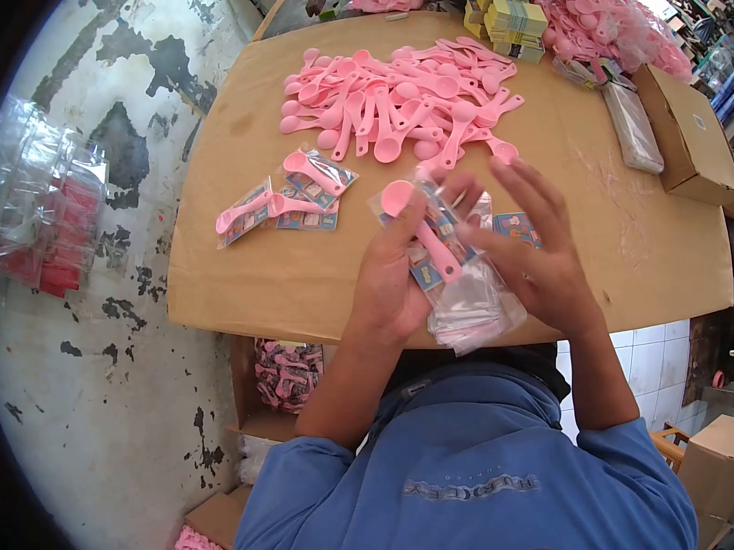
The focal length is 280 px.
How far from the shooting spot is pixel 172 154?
85.4 cm

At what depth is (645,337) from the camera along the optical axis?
939mm

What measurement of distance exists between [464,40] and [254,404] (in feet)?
4.446

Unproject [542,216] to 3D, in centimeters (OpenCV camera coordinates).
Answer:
(13.7, -4.6, 18.7)

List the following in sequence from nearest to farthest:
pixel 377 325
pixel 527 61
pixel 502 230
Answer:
pixel 377 325 < pixel 502 230 < pixel 527 61

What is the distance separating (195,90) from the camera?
869 millimetres

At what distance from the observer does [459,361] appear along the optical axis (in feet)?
1.502

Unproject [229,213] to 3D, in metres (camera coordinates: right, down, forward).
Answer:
(-0.218, -0.094, 0.399)

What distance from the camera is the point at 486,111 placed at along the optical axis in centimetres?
32.9

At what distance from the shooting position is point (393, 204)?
0.269 metres

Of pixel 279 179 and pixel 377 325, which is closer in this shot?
pixel 377 325

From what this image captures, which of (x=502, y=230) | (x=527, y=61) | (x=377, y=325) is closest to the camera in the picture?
(x=377, y=325)

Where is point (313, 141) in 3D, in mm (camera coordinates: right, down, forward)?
(-87, -206, 398)

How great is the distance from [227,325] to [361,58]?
1.574 ft

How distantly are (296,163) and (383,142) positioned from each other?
5.26 inches

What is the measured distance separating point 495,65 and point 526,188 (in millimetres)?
357

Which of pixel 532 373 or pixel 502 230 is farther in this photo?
pixel 532 373

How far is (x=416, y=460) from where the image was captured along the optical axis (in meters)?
0.237

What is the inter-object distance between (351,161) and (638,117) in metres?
0.531

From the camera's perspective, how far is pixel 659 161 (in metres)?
0.247

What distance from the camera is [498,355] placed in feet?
1.450

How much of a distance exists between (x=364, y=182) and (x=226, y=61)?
4.524ft
